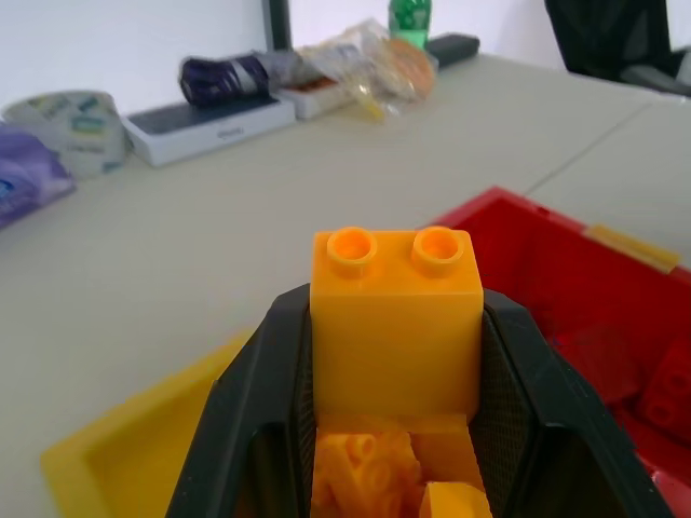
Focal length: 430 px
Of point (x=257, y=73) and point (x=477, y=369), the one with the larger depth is point (x=257, y=73).
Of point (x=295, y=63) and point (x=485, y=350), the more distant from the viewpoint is point (x=295, y=63).
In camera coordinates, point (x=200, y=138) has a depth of 45.2 cm.
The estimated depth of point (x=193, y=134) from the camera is 44.6 cm.
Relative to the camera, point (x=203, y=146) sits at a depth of 45.7 cm.
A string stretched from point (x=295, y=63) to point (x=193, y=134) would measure 16.1 cm.
